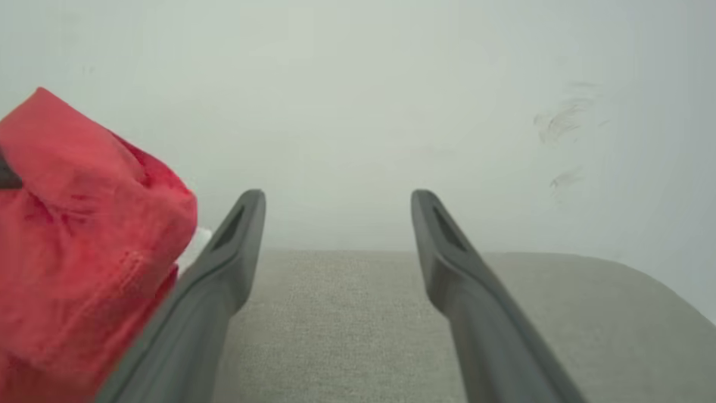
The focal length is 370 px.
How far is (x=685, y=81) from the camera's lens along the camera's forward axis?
54.8cm

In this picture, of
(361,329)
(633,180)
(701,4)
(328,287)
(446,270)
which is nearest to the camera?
(446,270)

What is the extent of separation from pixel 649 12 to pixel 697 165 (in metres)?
0.26

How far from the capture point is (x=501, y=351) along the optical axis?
6.6 centimetres

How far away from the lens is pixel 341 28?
51.1cm

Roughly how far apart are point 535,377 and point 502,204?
598mm

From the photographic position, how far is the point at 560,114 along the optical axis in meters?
0.56

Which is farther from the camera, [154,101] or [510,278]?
[154,101]

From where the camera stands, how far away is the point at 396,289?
1.203ft

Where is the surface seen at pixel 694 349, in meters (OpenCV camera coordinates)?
(0.276, 0.122, 0.312)

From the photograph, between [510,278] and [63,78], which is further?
[63,78]

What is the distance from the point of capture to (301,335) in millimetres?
305

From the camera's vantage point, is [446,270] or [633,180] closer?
[446,270]

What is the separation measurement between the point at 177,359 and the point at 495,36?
57.2 cm

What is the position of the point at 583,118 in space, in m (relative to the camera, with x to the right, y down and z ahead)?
(0.342, -0.126, 0.566)

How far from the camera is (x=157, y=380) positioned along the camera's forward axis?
61 mm

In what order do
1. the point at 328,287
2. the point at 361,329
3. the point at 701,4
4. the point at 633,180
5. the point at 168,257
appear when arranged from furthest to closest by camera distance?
1. the point at 633,180
2. the point at 701,4
3. the point at 328,287
4. the point at 361,329
5. the point at 168,257

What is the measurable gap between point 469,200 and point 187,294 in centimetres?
58.4

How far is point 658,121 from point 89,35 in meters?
0.87

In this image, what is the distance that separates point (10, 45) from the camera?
1.685ft

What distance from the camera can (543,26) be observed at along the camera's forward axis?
0.52 m

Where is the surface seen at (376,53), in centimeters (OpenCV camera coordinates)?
(2.7, -21.5, 52.5)

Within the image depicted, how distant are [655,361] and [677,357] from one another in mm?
22
